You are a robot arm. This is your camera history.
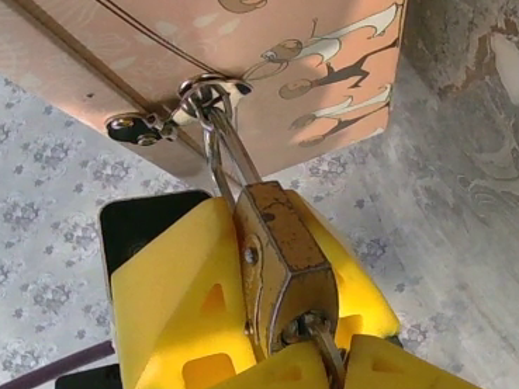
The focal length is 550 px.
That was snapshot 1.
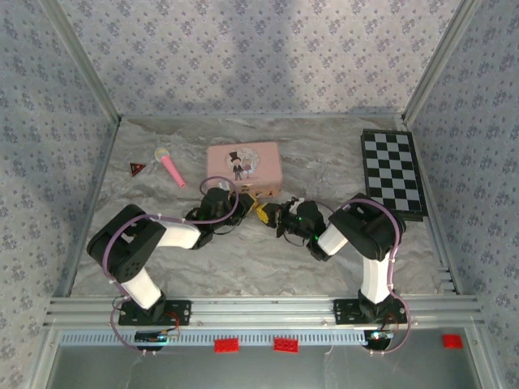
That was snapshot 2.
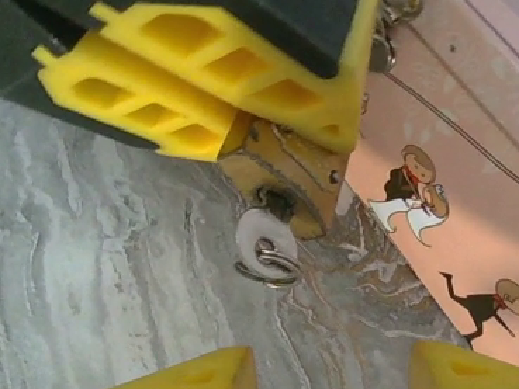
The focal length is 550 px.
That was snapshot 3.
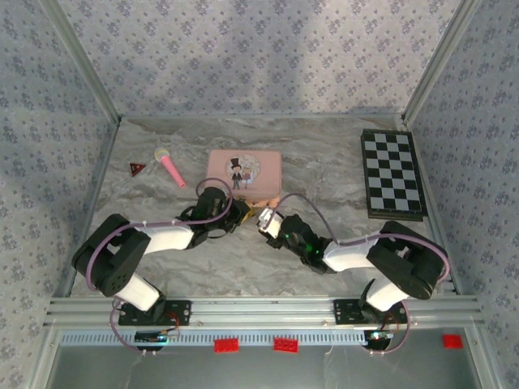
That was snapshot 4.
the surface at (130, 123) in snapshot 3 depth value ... 115 mm
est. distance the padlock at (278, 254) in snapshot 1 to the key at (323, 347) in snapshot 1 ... 16 mm
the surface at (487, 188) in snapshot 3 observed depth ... 148 mm
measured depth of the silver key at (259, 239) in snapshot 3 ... 115 mm
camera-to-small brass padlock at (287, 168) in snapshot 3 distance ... 112 mm
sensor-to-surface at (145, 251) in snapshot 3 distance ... 170 mm
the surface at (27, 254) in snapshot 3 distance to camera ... 162 mm
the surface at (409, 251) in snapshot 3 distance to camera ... 186 mm
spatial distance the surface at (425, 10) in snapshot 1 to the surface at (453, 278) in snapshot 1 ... 222 mm
